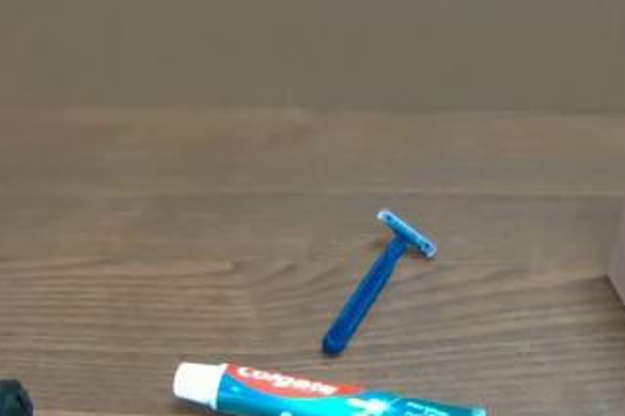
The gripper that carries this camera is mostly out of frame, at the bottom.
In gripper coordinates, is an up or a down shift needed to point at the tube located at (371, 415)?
Down
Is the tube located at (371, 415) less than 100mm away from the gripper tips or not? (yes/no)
No
